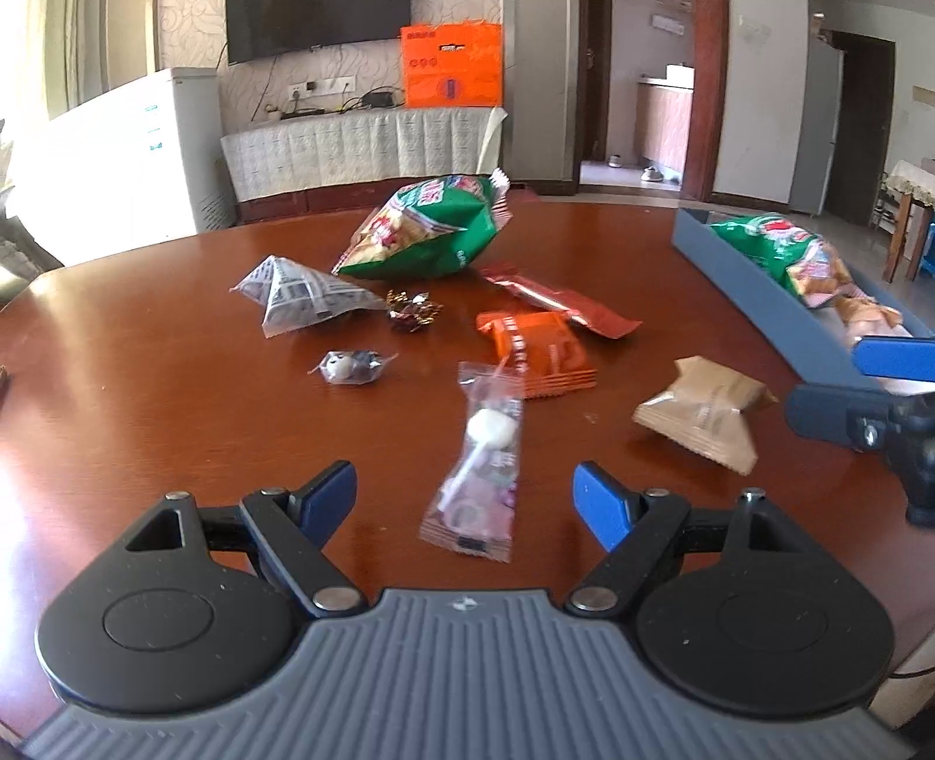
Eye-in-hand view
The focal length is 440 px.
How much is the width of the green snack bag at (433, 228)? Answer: 7.3 centimetres.
